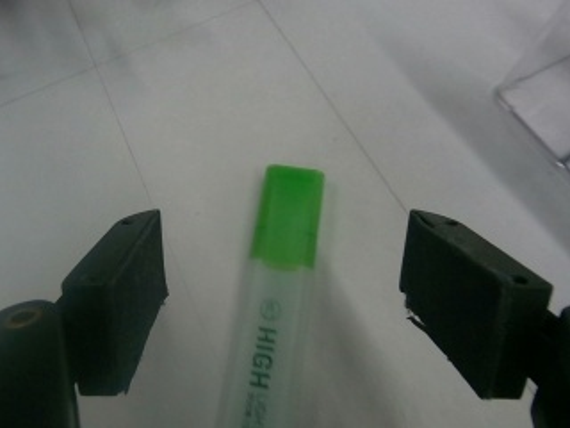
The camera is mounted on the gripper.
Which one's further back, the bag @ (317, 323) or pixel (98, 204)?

This photo doesn't show any bag.

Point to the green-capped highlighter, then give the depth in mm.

(276, 286), 136 mm

